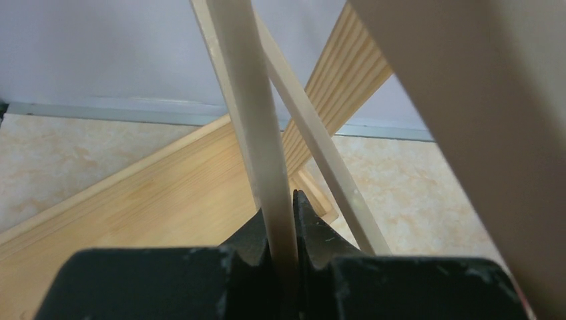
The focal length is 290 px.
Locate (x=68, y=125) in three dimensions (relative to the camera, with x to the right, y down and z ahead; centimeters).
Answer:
(-36.8, -5.9, 47.8)

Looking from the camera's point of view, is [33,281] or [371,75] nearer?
[371,75]

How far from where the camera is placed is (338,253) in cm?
7.4

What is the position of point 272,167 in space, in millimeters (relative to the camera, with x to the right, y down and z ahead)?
(-4, 2, 78)

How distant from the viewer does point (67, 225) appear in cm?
42.0

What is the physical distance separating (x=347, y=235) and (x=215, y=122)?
286 mm

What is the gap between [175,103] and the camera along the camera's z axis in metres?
0.511

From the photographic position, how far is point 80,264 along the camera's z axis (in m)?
0.033

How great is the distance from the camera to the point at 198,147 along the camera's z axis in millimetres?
470

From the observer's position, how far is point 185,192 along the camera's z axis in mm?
465

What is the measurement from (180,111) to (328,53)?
0.383 m

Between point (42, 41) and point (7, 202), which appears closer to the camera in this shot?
point (42, 41)

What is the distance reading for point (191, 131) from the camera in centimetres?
50.4

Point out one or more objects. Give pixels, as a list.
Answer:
- beige hanger [257,120]

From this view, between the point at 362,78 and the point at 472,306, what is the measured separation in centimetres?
17.4

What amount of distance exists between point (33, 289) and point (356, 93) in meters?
0.496

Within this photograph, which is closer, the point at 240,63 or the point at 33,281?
the point at 240,63

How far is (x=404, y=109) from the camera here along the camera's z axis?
51.4 cm
